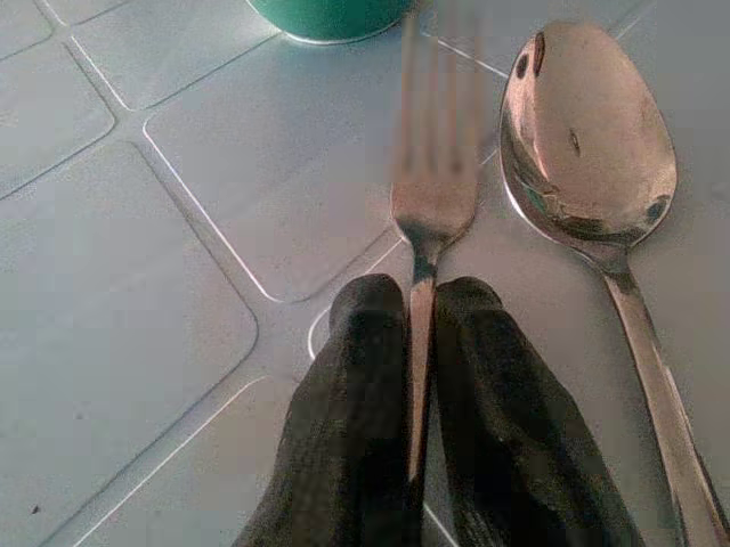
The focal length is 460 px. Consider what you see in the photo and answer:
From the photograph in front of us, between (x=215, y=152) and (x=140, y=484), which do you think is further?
(x=215, y=152)

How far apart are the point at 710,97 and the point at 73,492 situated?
18.7 cm

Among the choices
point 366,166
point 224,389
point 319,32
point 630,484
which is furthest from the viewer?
point 319,32

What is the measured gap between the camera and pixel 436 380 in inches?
3.80

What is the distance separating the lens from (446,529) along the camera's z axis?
78mm

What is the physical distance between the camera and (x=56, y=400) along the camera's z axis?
0.10m

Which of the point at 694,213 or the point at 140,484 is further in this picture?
the point at 694,213

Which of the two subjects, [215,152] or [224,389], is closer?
[224,389]

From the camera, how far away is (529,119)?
0.11 meters

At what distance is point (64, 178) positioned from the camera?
5.70 inches

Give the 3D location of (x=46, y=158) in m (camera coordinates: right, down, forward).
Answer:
(-0.104, -0.035, 0.152)

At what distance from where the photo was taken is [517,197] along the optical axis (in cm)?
11.4

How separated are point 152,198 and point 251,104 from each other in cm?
4.8

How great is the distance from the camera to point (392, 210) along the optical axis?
4.77 inches

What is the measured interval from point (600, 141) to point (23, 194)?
164 mm

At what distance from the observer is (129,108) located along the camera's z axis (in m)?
0.16

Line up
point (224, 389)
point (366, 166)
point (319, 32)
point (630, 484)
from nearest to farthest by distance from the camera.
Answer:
1. point (630, 484)
2. point (224, 389)
3. point (366, 166)
4. point (319, 32)

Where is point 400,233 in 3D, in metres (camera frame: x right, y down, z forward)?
(0.009, -0.009, 0.117)

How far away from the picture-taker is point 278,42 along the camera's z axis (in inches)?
6.97

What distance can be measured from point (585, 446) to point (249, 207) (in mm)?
99

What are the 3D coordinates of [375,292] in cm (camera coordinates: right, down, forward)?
(0.2, 0.5, 9.7)

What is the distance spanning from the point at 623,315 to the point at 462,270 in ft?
0.12

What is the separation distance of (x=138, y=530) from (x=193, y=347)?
37mm
